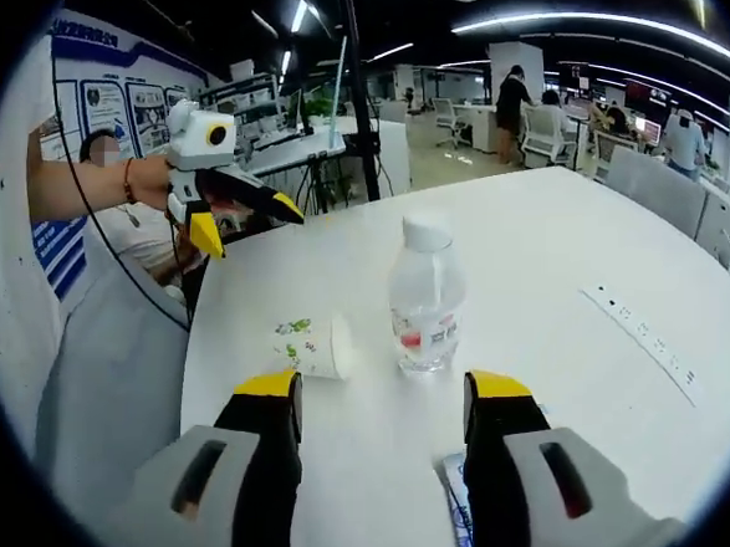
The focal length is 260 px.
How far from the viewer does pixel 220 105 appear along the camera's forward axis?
3.225m

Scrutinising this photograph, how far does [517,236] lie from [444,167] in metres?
3.096

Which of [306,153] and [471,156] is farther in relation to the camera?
[471,156]

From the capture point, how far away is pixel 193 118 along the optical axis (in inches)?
7.84

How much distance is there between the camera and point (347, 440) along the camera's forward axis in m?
0.210

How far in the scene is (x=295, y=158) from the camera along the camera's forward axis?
501 mm

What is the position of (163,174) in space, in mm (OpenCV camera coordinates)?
(-238, -110, 224)

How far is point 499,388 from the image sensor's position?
0.264 feet

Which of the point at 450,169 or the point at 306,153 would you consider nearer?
the point at 306,153

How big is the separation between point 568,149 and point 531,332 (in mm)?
3156

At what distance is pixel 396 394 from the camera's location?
0.243 m

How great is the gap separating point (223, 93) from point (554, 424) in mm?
5042

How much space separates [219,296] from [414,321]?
362mm

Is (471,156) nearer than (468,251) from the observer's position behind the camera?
No

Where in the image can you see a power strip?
(643, 337)

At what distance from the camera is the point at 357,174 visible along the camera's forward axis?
1.953 metres

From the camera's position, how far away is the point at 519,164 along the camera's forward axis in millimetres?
2987

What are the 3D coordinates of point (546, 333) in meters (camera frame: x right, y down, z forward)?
(0.218, 0.077, 0.258)
